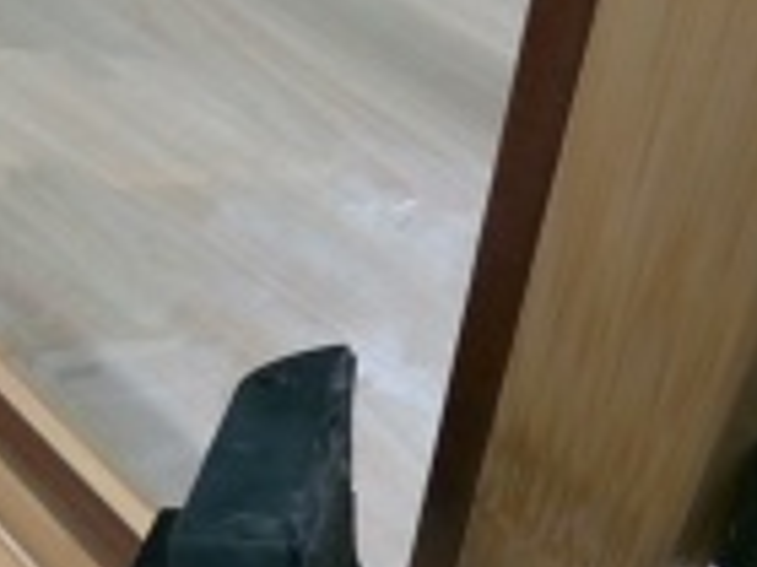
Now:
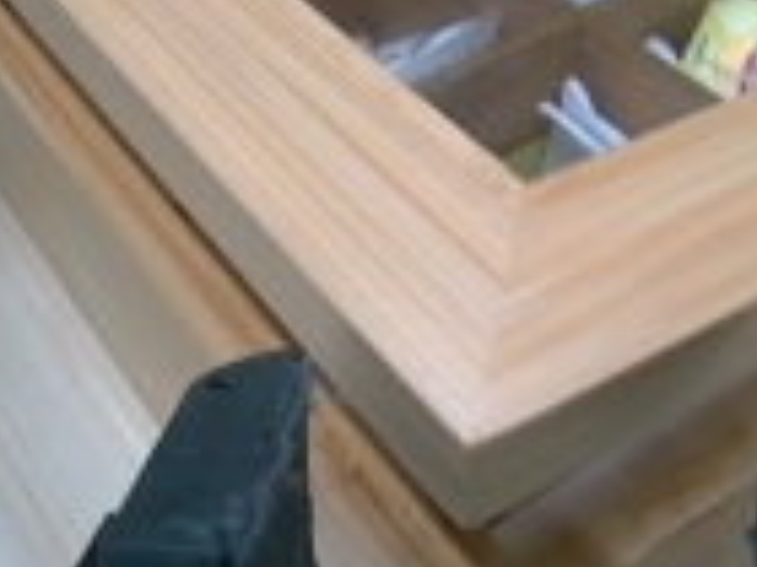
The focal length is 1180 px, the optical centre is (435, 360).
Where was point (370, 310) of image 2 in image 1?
out of view
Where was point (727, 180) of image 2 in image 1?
out of view
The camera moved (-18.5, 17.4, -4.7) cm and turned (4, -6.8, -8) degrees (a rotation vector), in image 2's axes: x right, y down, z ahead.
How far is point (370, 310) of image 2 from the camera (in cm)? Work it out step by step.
Match in image 1: out of view, so can't triangulate
Depth ≈ 9.4 cm
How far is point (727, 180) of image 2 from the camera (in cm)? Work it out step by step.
Match in image 1: out of view, so can't triangulate
Depth ≈ 10.9 cm
